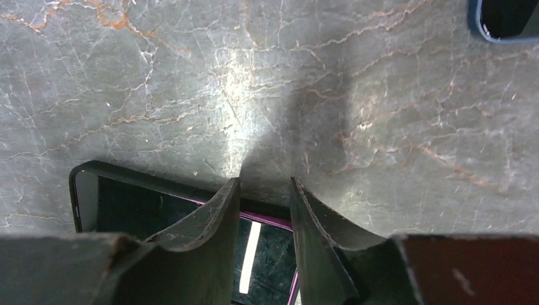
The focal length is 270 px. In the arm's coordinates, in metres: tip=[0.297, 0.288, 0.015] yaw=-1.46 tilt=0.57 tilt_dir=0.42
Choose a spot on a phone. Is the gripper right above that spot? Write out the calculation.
Phone: pixel (126, 201)
Spot straight below the gripper: (266, 180)
Error right in the image ≈ -0.082 m
Error up in the image ≈ -0.014 m
Image right, in the arm's axes = (cos(yaw), sin(yaw)) = (cos(-1.46), sin(-1.46)) = (0.111, -0.994)
Image up, in the arm's axes = (-sin(yaw), cos(yaw)) = (0.994, 0.111)
Move = error right * image right + error up * image up = -0.082 * (0.111, -0.994) + (-0.014) * (0.994, 0.111) = (-0.023, 0.080) m
New position = tip + move = (0.297, 0.288) + (-0.023, 0.080) = (0.274, 0.368) m
Distance to move = sqrt((-0.023)^2 + 0.080^2) = 0.083 m
Lined up (within 0.02 m)? 0.083 >= 0.02, so no
